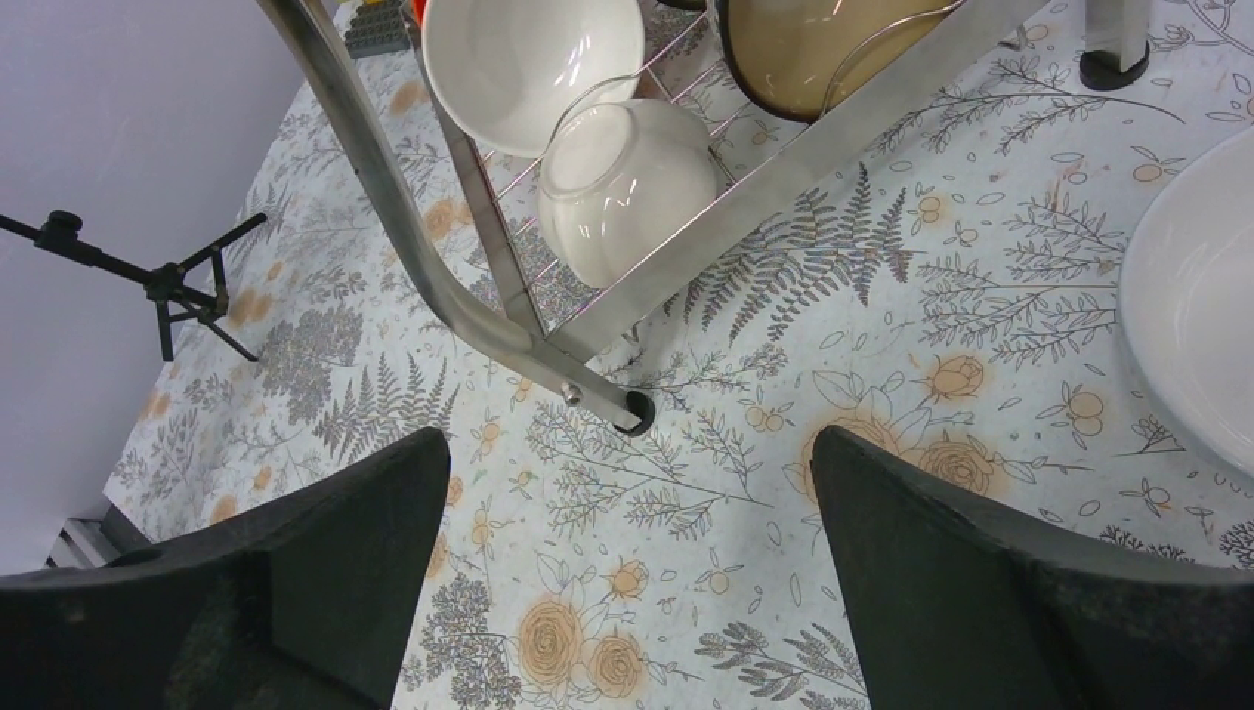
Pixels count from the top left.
Q: Can the hand, opened 0.06 m, get around the glossy white bowl @ (629, 184)?
A: no
Q: Can you tell how far the glossy white bowl @ (629, 184) is from the camera (meters)? Number only.
A: 0.277
